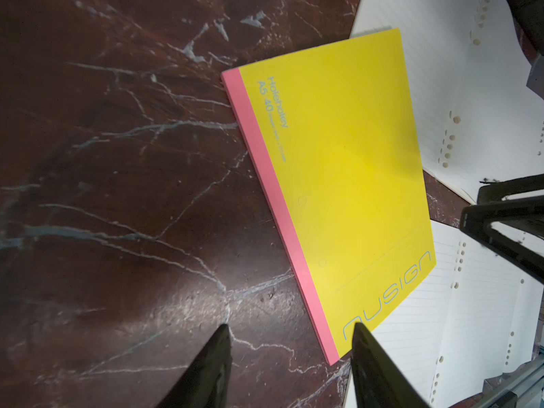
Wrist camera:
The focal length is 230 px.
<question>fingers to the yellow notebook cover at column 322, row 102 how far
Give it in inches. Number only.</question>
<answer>5.2</answer>
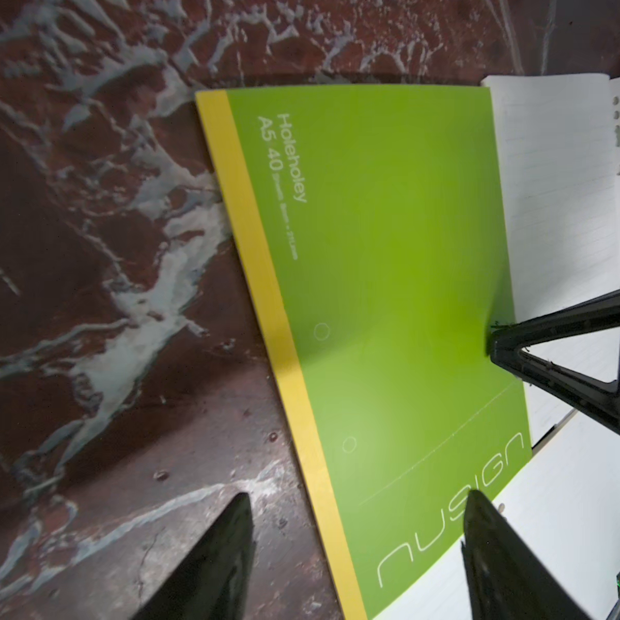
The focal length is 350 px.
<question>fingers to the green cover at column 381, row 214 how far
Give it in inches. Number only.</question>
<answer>4.2</answer>
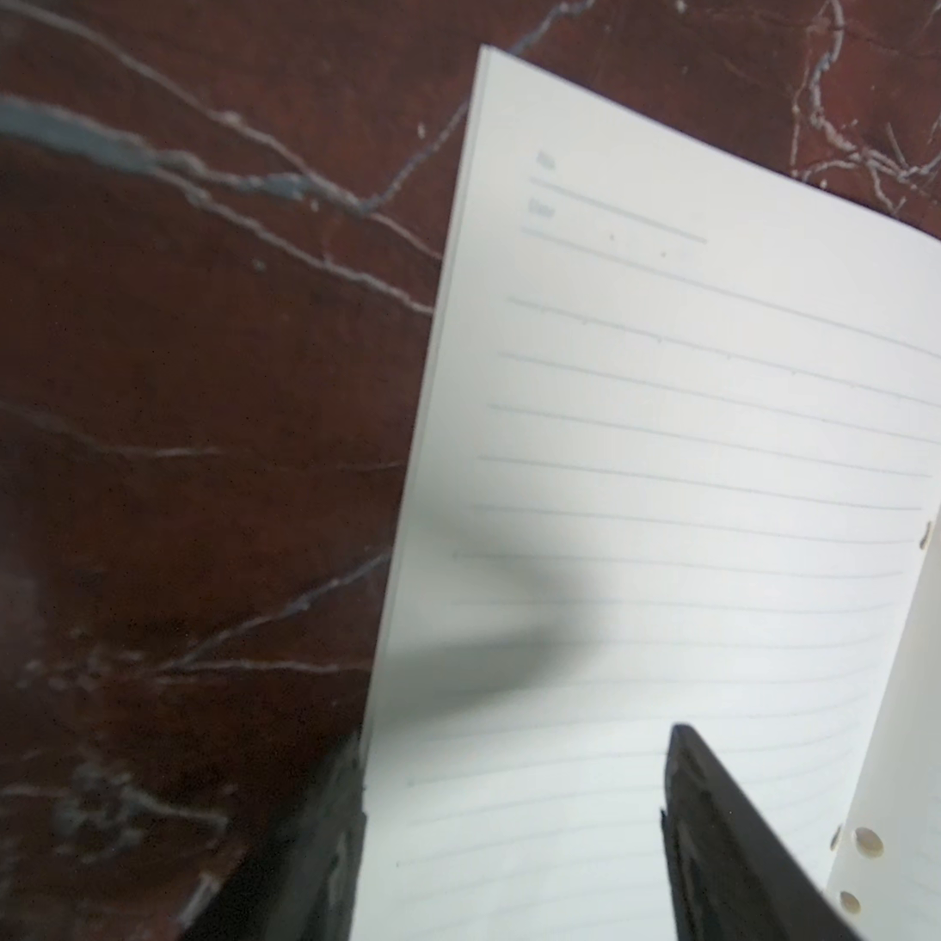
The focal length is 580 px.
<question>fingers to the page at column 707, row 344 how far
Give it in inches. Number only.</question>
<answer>3.0</answer>
